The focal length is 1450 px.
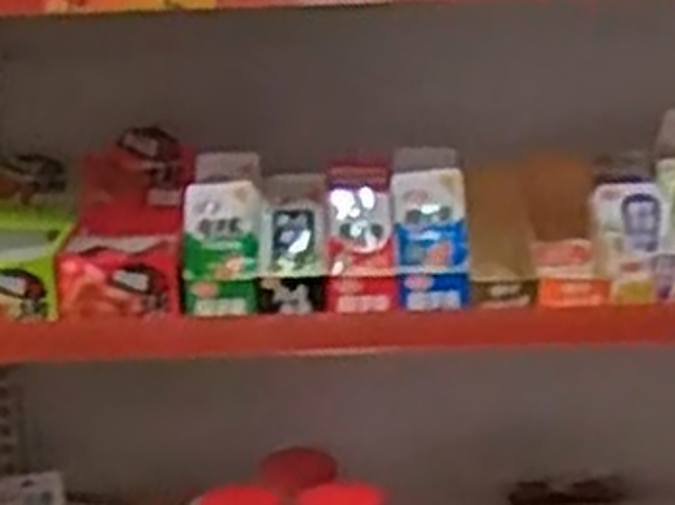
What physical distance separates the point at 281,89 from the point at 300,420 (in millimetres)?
409

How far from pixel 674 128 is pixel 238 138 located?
18.79 inches

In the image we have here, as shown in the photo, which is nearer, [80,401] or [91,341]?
[91,341]

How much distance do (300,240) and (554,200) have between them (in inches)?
10.49

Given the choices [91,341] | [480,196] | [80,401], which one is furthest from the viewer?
[80,401]

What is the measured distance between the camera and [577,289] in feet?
4.69

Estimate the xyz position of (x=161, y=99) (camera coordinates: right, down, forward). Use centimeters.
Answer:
(-19.9, -17.3, 163.9)

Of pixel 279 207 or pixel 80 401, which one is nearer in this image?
pixel 279 207

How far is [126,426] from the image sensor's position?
1.75 metres

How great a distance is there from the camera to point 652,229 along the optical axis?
1482mm

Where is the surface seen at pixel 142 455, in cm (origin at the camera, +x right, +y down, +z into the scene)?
(-23.8, 24.8, 175.4)

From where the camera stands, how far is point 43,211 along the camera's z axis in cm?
157.0

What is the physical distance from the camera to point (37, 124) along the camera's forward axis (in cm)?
163.3

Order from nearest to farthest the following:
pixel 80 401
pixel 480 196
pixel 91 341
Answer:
pixel 91 341
pixel 480 196
pixel 80 401

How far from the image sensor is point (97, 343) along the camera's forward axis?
4.639 feet

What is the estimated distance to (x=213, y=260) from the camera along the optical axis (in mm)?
1431

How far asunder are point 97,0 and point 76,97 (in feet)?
0.93

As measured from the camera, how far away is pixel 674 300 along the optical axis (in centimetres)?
143.1

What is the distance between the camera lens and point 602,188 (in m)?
1.50

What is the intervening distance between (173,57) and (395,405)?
1.642 ft

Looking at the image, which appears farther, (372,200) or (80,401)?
(80,401)

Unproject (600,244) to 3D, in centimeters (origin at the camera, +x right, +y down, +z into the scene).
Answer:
(26.0, -0.7, 148.2)

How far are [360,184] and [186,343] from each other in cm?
25.0
